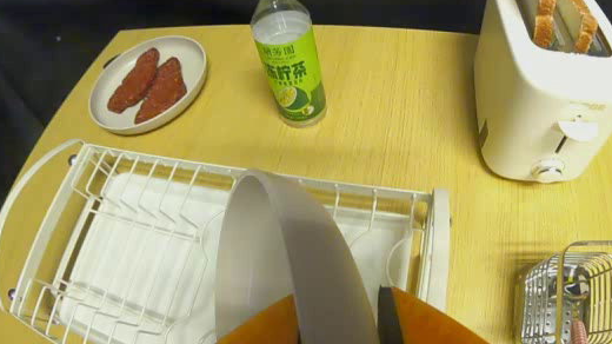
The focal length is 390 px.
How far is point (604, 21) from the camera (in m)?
0.317
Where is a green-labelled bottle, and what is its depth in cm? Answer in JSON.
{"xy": [287, 51], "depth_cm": 35.5}
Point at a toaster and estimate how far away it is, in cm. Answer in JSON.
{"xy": [550, 97], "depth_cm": 28.0}
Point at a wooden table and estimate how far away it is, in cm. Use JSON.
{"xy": [414, 104], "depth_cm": 47.7}
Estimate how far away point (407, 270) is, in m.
0.338
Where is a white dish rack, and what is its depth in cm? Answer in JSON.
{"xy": [97, 258], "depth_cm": 35.4}
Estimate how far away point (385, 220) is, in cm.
37.1
